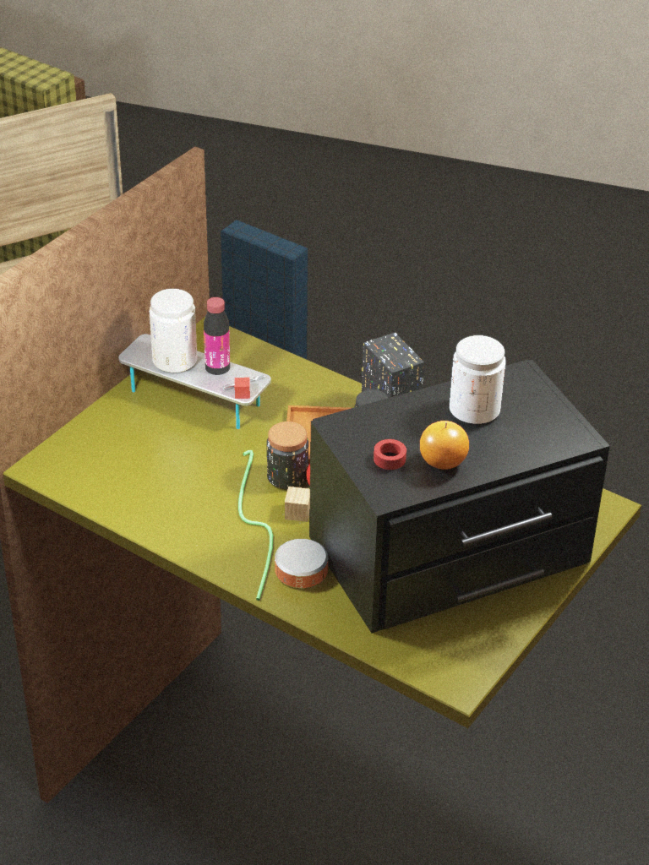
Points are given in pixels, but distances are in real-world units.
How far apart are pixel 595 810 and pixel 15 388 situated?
1.510 m

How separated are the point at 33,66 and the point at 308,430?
1814mm

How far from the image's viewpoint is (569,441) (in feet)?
8.239

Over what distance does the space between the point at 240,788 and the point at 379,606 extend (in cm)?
104.0

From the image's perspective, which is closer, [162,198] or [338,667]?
[162,198]

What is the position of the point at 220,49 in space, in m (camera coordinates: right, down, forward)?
(-0.340, -1.259, 5.398)

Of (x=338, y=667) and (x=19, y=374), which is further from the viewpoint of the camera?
(x=338, y=667)

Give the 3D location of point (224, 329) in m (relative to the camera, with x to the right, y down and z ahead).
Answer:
(-0.174, -0.180, 2.852)

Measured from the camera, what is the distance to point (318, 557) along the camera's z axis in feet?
8.564

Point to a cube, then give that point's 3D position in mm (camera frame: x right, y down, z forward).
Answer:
(297, 504), at (-45, 119, 2703)

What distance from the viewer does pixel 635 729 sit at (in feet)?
11.638

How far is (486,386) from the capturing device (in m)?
2.486

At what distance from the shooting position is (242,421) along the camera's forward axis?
115.09 inches

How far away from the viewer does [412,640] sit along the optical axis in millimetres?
2523

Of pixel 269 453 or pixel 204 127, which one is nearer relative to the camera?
pixel 269 453

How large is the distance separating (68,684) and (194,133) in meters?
2.679

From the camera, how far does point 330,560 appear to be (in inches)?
103.32

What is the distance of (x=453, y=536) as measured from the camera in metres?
2.458
